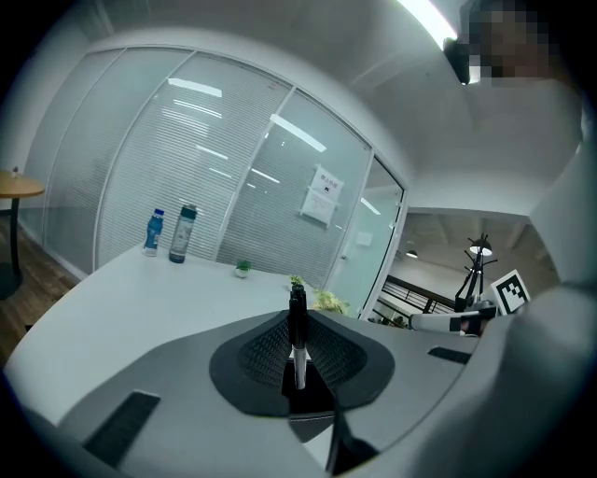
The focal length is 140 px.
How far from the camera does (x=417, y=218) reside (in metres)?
3.903

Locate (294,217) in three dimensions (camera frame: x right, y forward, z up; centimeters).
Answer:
(-3.8, 119.2, 20.0)

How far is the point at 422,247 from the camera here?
13.495 ft

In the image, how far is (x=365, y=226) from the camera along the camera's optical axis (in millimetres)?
2141

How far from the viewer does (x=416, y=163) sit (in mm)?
1888

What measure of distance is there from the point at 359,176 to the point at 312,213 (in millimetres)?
737

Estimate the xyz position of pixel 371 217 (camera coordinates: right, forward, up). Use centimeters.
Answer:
(116.3, 208.4, 37.2)

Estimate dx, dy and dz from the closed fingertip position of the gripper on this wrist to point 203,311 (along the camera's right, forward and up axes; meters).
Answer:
(-0.275, 0.218, -0.146)

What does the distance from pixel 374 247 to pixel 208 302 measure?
2.165 meters

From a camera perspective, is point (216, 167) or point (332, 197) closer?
point (216, 167)

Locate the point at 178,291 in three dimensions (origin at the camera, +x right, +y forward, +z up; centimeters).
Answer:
(-37.4, 34.6, -16.0)

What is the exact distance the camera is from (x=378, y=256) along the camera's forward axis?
1929 millimetres

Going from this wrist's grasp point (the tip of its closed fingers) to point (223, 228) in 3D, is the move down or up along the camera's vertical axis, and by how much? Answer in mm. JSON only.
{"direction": "up", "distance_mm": 142}

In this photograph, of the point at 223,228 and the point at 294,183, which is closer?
the point at 223,228

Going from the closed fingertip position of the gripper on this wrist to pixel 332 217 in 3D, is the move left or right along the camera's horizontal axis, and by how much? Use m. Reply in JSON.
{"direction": "right", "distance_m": 0.324}

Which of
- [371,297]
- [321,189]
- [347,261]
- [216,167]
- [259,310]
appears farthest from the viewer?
[347,261]

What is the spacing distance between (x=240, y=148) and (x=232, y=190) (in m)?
0.338

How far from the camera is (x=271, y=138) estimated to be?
3.285 ft

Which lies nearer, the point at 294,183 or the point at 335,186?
the point at 294,183

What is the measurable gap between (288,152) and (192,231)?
984 millimetres

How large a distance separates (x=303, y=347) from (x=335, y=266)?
1.411 meters

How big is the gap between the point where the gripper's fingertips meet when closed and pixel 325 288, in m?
1.438

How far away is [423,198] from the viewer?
168.2 cm

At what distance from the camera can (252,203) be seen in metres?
1.036

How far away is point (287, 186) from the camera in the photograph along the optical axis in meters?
1.125

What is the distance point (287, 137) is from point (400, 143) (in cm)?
190.9

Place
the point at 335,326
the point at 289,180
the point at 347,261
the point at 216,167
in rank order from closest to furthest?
the point at 335,326 → the point at 216,167 → the point at 289,180 → the point at 347,261
